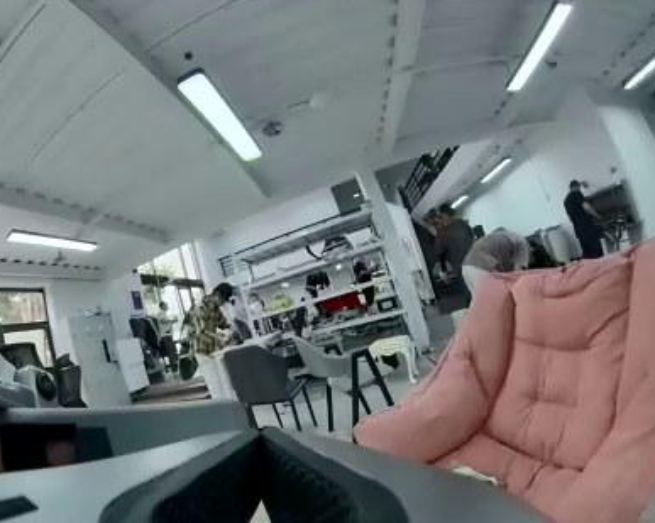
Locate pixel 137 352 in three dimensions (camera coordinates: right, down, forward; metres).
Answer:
(-3.327, 1.575, 3.523)

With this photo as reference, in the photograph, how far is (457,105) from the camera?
10.415 ft

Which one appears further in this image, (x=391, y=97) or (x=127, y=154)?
(x=391, y=97)

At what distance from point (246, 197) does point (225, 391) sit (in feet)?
8.809

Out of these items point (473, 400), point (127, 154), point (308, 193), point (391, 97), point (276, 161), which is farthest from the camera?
point (308, 193)

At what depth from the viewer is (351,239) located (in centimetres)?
334.5

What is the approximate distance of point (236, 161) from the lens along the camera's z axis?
103.99 inches

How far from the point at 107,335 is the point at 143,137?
131.85 inches

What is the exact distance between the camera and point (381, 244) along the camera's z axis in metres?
3.275

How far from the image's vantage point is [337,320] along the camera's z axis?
3114 mm

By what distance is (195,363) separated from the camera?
2.203 meters

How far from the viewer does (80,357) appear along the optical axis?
8.105 ft

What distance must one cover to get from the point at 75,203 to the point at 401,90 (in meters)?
3.751

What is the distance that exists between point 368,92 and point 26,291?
18.047 ft

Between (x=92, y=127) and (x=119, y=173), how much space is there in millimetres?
689

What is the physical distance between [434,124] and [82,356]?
20.220 feet

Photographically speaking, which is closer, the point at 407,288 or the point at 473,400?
the point at 473,400

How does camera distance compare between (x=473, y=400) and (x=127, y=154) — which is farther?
(x=127, y=154)

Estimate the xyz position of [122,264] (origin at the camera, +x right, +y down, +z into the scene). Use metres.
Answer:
(-3.511, -0.056, 3.553)

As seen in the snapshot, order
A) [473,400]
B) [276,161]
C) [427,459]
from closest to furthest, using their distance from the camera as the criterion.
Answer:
1. [427,459]
2. [473,400]
3. [276,161]

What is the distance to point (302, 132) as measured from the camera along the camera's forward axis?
285.3cm

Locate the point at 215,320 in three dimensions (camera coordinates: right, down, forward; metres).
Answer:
(-1.041, 0.549, 2.199)

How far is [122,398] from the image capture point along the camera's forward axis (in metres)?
2.907
